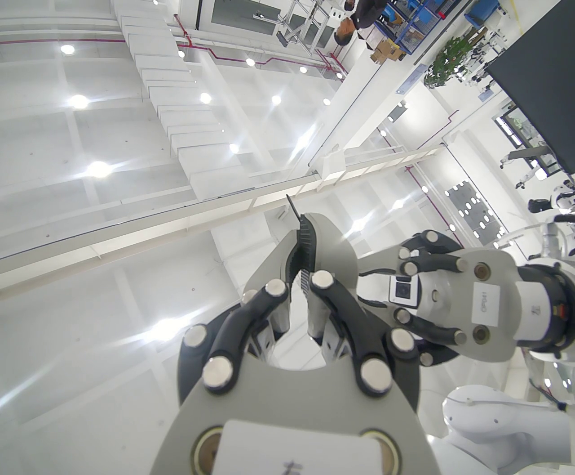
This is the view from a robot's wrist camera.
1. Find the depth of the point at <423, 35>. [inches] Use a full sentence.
Along the camera's viewing axis, the point at <423, 35> is 163.2 in out.
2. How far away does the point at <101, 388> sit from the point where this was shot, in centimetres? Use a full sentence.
Looking through the camera, the point at <101, 388> is about 329.9 cm away.
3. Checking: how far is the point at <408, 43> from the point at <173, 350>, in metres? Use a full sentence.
The direct distance between the point at <408, 43> and the point at <173, 350> works out to 7.908 m.
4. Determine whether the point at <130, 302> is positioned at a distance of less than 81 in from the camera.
No
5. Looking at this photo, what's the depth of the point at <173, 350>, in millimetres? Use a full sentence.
In this image, the depth of the point at <173, 350> is roughly 3965 mm.
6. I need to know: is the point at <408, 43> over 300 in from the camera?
No
